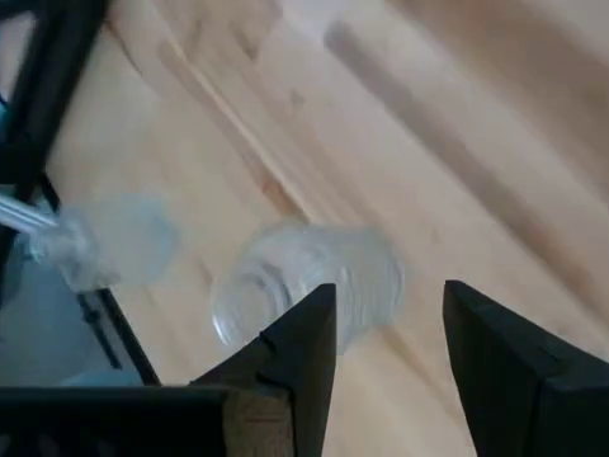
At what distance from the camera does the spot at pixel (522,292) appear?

The spot at pixel (522,292) is at a depth of 20.1 cm.

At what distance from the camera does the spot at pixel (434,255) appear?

The spot at pixel (434,255) is at a depth of 22.8 cm.

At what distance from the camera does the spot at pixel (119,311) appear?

The spot at pixel (119,311) is at a depth of 42.4 cm.

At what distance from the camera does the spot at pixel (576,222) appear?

The spot at pixel (576,222) is at a depth of 18.4 cm.

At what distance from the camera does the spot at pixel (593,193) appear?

The spot at pixel (593,193) is at a depth of 17.9 cm.

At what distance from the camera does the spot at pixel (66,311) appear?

The spot at pixel (66,311) is at a depth of 232.3 cm.

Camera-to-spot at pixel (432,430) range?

The z-distance from the camera to the spot at pixel (432,430) is 23.5 cm.

